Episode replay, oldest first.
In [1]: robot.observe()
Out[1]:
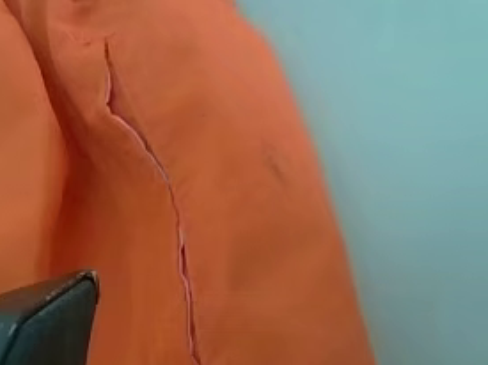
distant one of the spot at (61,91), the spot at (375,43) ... the spot at (375,43)
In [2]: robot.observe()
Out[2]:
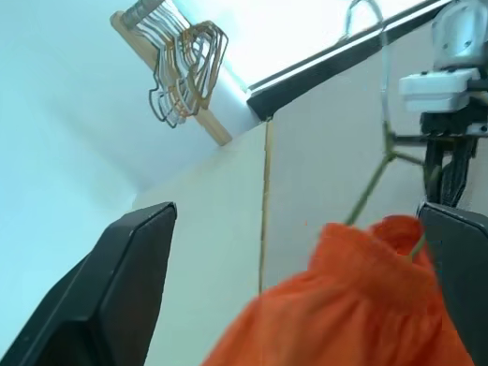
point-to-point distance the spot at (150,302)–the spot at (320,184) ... 47.5 centimetres
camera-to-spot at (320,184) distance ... 53.6 centimetres
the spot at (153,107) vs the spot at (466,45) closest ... the spot at (466,45)
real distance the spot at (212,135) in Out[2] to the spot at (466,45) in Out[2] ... 60.2 centimetres
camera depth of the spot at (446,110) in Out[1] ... 17.3 centimetres
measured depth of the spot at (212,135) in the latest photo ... 84.4 centimetres
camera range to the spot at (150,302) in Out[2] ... 8.0 centimetres
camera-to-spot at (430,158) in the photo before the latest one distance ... 16.3 centimetres
